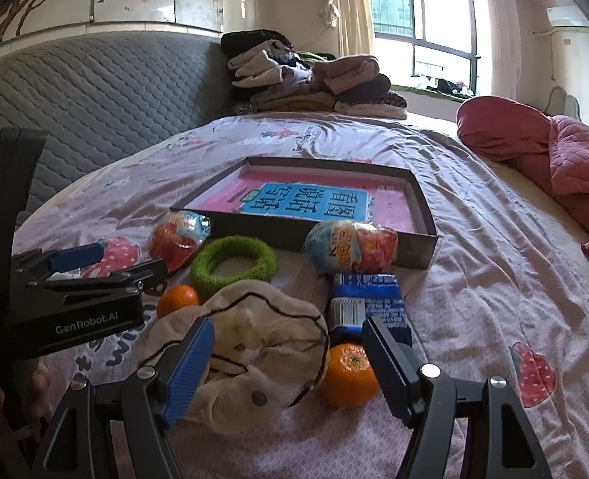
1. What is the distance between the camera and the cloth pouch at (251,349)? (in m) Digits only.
0.127
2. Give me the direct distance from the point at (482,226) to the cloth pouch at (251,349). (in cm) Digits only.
31.8
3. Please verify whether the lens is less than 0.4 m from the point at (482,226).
yes
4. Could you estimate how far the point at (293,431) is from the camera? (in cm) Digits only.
11.3
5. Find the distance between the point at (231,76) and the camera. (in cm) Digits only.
127.6
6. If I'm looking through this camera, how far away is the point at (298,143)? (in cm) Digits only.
61.9
